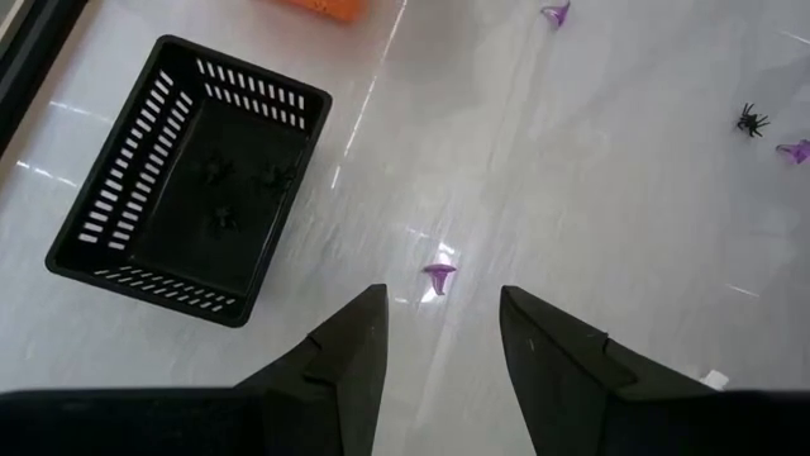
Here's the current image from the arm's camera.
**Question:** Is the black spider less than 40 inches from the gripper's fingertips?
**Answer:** Yep

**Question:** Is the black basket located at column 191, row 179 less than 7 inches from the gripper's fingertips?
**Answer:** Nope

